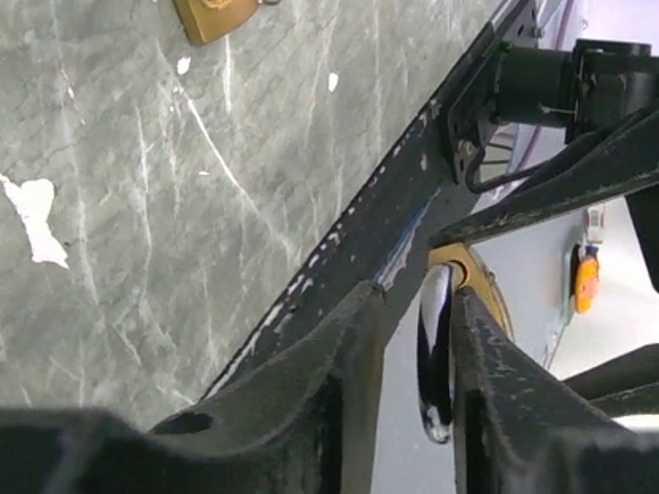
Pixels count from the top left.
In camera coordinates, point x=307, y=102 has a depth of 35.6 cm.
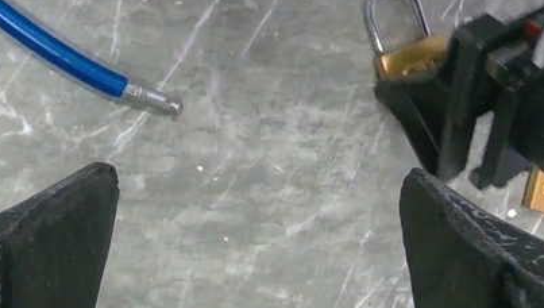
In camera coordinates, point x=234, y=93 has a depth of 33.6 cm.
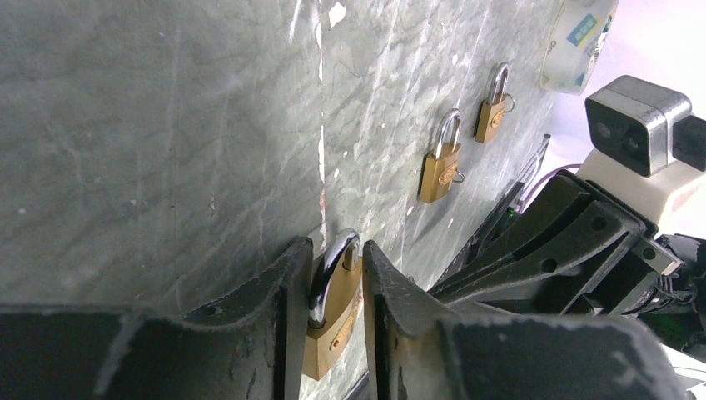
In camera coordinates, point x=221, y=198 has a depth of 10.8 cm.
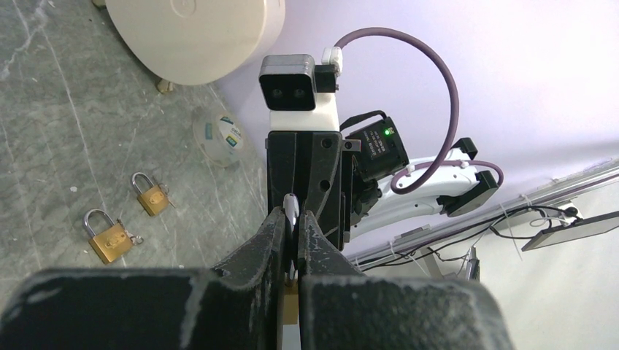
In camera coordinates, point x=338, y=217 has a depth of 25.5 cm.
